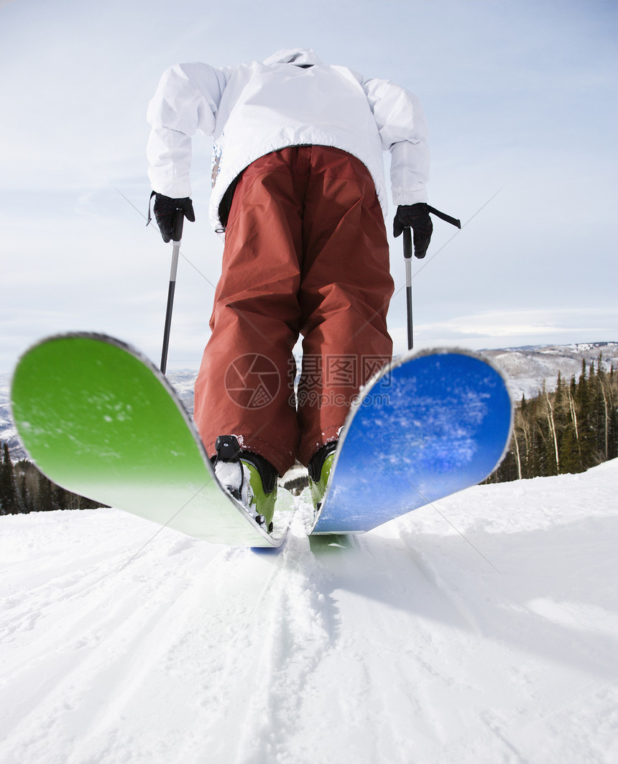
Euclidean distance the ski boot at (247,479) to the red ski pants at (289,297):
0.51 meters
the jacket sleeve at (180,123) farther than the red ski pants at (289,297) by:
0.29 meters
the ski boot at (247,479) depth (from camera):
1.09 meters
